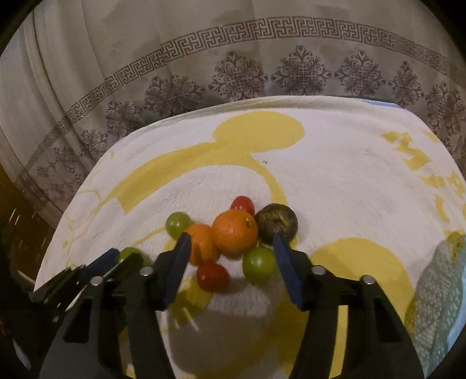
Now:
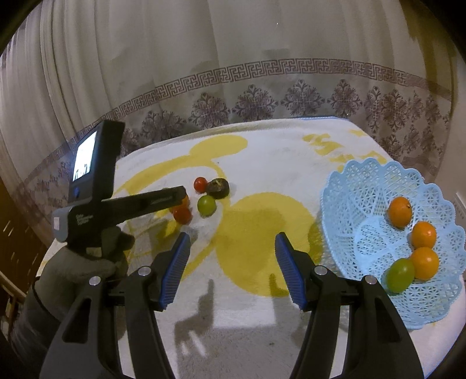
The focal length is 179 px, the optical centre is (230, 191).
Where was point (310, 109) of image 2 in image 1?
[368, 89]
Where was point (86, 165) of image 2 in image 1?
out of view
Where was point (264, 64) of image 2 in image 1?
[316, 22]
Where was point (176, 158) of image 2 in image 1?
[193, 145]
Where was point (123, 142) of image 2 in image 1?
[123, 119]
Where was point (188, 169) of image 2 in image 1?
[216, 170]
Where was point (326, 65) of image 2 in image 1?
[391, 40]
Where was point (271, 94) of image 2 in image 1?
[324, 62]
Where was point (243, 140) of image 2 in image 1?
[295, 124]
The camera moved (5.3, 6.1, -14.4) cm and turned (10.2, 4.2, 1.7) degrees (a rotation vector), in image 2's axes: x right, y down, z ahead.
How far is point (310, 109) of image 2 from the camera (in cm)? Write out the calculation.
In image 1: (368, 89)
Lens distortion: too large to triangulate
Depth ≈ 50.5 cm
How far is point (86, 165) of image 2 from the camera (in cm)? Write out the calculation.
In image 1: out of view, so can't triangulate
Depth ≈ 12.1 cm
